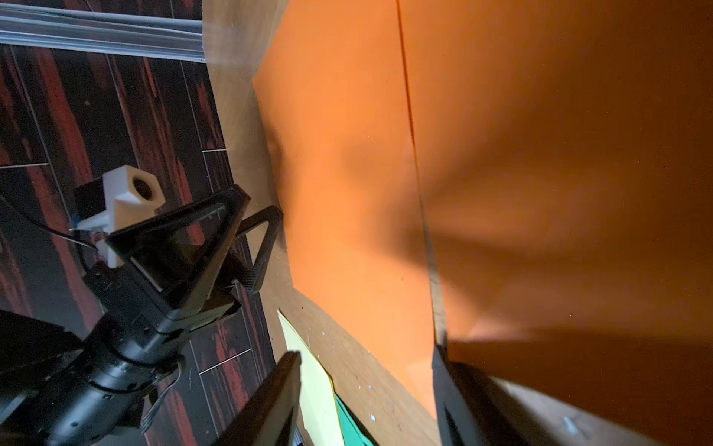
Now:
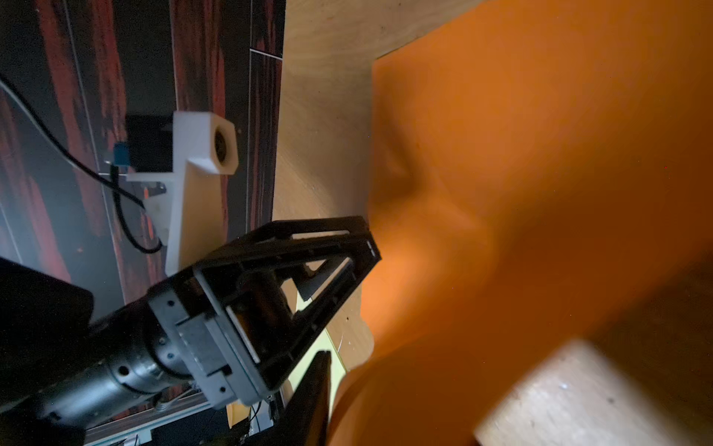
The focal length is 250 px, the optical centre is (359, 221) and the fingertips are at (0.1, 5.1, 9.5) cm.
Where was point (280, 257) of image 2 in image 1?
[167, 218]
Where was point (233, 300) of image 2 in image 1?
[134, 253]
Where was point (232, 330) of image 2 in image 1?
[137, 273]
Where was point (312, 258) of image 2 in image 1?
[194, 214]
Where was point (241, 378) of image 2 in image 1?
[152, 308]
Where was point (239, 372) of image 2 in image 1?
[149, 304]
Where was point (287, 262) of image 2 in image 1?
[175, 220]
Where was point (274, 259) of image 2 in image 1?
[163, 220]
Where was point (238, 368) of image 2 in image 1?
[148, 301]
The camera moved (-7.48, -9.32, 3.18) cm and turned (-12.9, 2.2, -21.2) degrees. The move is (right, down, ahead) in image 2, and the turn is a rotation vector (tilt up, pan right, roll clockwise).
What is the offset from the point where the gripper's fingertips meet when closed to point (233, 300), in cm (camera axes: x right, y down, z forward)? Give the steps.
Same point in image 1: (134, 253)
Lens distortion: small
Without the rotation = (134, 253) rotated by (12.9, -2.2, 21.2) degrees = (122, 106)
Shift in y = 106 - 300 = -194 px
Pixels from centre = 106 - 221 = -115 px
Depth = (focal length × move down - pixels from centre × move ahead) / shift = (250 × (-9.32) - (-115) × 3.18) / (-194) = (-2330 - (-365.7)) / (-194) = -1964.3 / (-194) = 10.1 cm
Right of the camera ≈ -5.2 cm
Down from the camera ≈ 3.0 cm
Offset = (right, down, depth) - fingertips = (-5.2, 3.0, 10.1) - (0.1, 5.1, 9.5) = (-5.3, -2.1, 0.6) cm
Between the fingers? no
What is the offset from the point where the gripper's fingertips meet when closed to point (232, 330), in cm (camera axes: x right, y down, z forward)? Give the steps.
Same point in image 1: (137, 273)
Lens distortion: small
Without the rotation = (137, 273) rotated by (12.9, -2.2, 21.2) degrees = (122, 129)
Shift in y = 129 - 330 = -201 px
Pixels from centre = 129 - 221 = -92 px
Depth = (focal length × move down - pixels from centre × move ahead) / shift = (250 × (-9.32) - (-92) × 3.18) / (-201) = (-2330 - (-292.56)) / (-201) = -2037.44 / (-201) = 10.1 cm
Right of the camera ≈ -5.2 cm
Down from the camera ≈ 4.1 cm
Offset = (right, down, depth) - fingertips = (-5.2, 4.1, 10.1) - (0.1, 5.1, 9.5) = (-5.3, -1.0, 0.6) cm
Between the fingers? no
